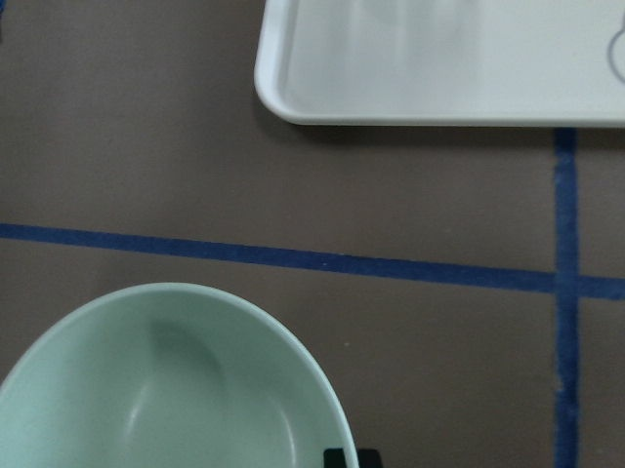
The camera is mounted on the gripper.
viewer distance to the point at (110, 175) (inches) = 10.4
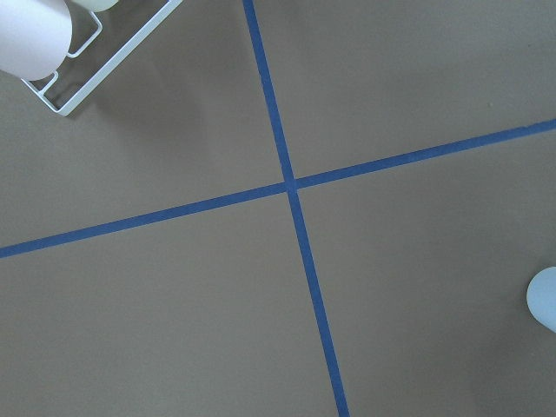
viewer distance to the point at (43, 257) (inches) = 15.8
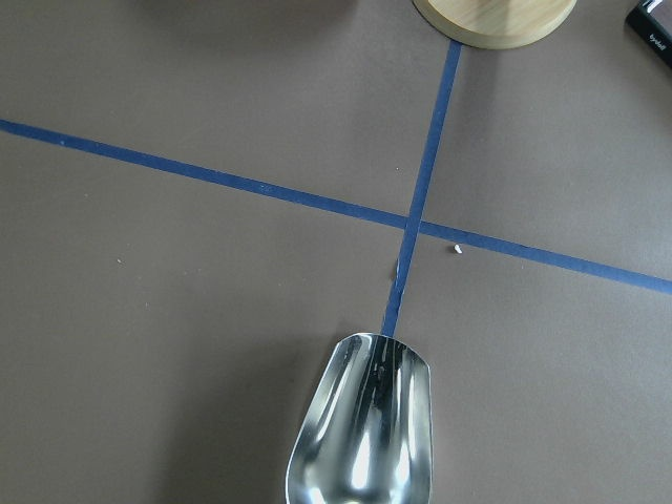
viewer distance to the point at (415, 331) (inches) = 14.6
